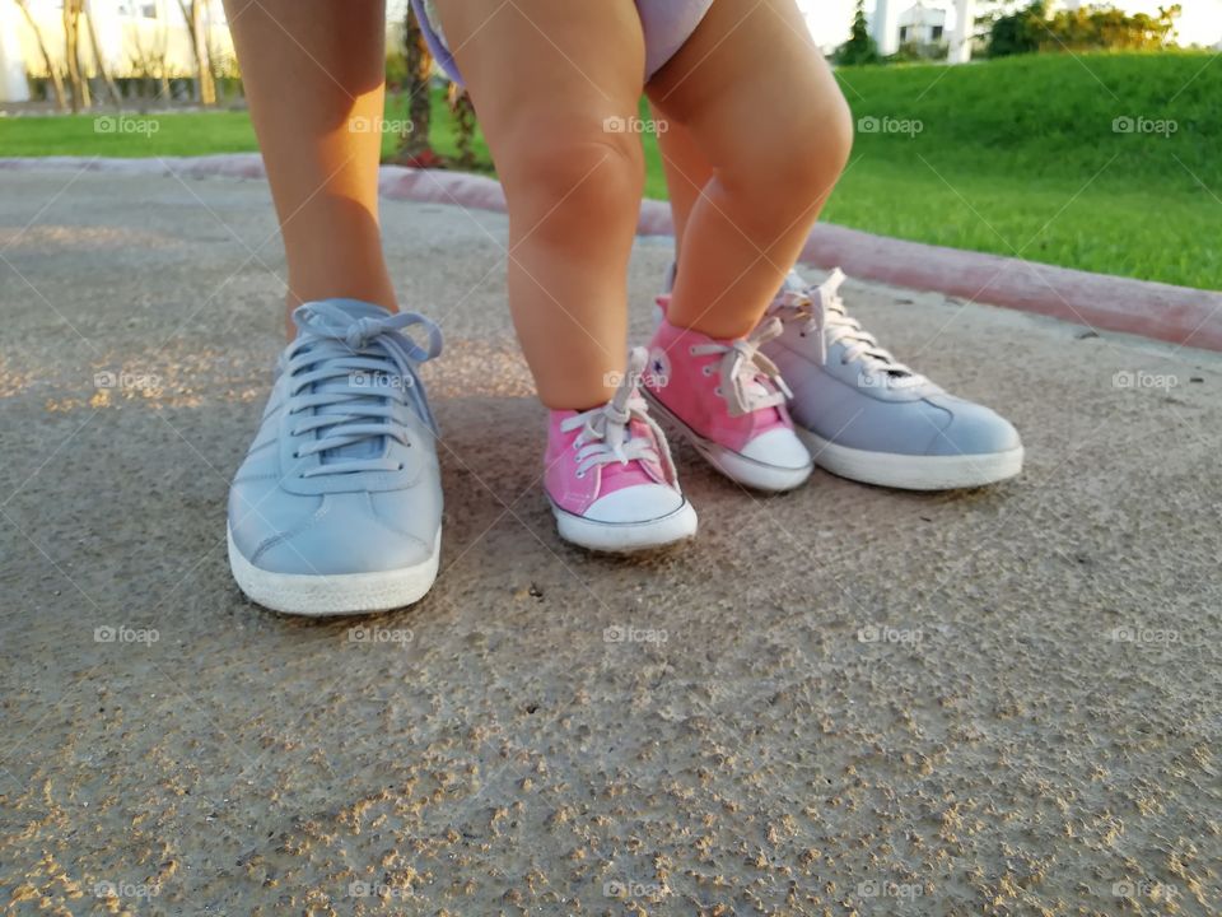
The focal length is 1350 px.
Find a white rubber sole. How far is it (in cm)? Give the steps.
Position in the image: (912, 465)
Endpoints: (812, 455), (1021, 470)
Size in pixels = sqrt((1021 - 812)^2 + (470 - 455)^2) = 210 px
Physical size: about 11.8 cm
Distance from the camera = focal length * physical size / size in pixels = 1350 * 11.8 / 210 = 75.9 cm
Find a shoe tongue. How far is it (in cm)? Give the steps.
Position in the image: (353, 404)
Endpoints: (348, 460), (359, 302)
Size in pixels = sqrt((359 - 348)^2 + (460 - 302)^2) = 158 px
Physical size: about 8.3 cm
Distance from the camera = focal length * physical size / size in pixels = 1350 * 8.3 / 158 = 70.9 cm
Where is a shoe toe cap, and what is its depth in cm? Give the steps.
Position in the image: (329, 538)
Endpoints: (232, 535), (433, 543)
Size in pixels = sqrt((433 - 232)^2 + (543 - 535)^2) = 201 px
Physical size: about 9.5 cm
Distance from the camera = focal length * physical size / size in pixels = 1350 * 9.5 / 201 = 63.8 cm
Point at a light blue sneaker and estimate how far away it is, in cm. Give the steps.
Position in the image: (341, 470)
Endpoints: (318, 613), (367, 305)
Size in pixels = sqrt((367 - 318)^2 + (613 - 305)^2) = 312 px
Physical size: about 15.4 cm
Distance from the camera = focal length * physical size / size in pixels = 1350 * 15.4 / 312 = 66.6 cm
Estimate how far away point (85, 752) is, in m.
0.552
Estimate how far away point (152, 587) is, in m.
0.660
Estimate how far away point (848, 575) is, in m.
0.677
